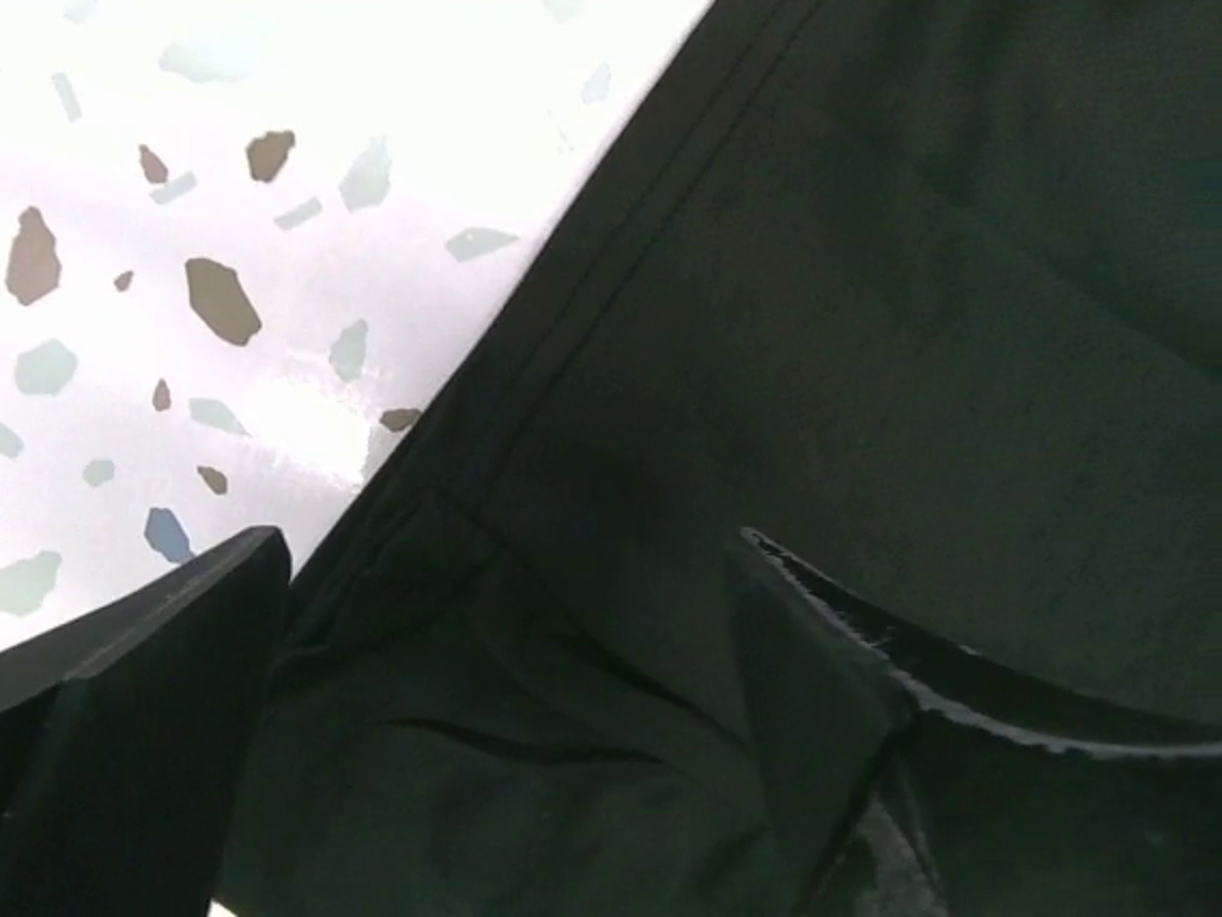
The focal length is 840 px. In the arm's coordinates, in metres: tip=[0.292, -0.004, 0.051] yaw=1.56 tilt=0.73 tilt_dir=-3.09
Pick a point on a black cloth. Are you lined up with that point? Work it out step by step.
Black cloth: pixel (874, 302)
Where the gripper would land if lowered straight down: (516, 497)
Gap right in the image ≈ 0.077 m
Gap up in the image ≈ 0.044 m
Image right, in the arm's axes = (cos(yaw), sin(yaw)) = (cos(1.56), sin(1.56)) = (0.011, 1.000)
Image up, in the arm's axes = (-sin(yaw), cos(yaw)) = (-1.000, 0.011)
Move = gap right × image right + gap up × image up = 0.077 × (0.011, 1.000) + 0.044 × (-1.000, 0.011) = (-0.043, 0.077) m
New position = tip + move = (0.292, -0.004) + (-0.043, 0.077) = (0.249, 0.073) m
Distance to move = √((-0.043)² + 0.077²) = 0.088 m
Lined up (within 0.02 m)? 0.088 ≥ 0.02, so no
